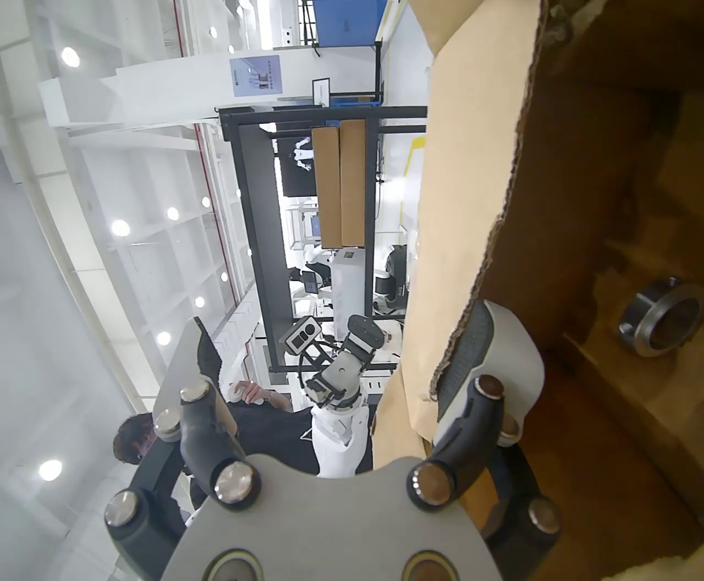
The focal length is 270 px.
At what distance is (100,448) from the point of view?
10.143ft

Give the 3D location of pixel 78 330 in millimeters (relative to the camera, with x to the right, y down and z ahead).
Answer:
(-3172, 478, 3019)

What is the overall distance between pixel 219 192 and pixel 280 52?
259.3 centimetres

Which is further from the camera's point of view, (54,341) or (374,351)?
(54,341)

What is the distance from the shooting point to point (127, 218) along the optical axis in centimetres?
366.2

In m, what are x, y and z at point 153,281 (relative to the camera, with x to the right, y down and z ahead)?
(-2.896, -0.109, 3.947)

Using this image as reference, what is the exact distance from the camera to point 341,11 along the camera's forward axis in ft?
7.344

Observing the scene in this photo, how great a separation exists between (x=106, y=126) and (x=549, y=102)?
4.681 meters

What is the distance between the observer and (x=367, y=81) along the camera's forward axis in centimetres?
277.3

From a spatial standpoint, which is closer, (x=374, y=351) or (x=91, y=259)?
(x=374, y=351)

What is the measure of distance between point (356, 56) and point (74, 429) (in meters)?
5.140

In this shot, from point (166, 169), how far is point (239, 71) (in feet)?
7.264

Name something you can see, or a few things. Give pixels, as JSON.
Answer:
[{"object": "metal ring", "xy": [657, 324]}]

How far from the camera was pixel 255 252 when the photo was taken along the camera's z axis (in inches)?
28.02

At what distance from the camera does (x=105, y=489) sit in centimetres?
295.4

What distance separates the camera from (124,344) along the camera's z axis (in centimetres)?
347.7

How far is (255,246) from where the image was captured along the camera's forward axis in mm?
706

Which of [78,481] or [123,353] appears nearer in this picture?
[78,481]
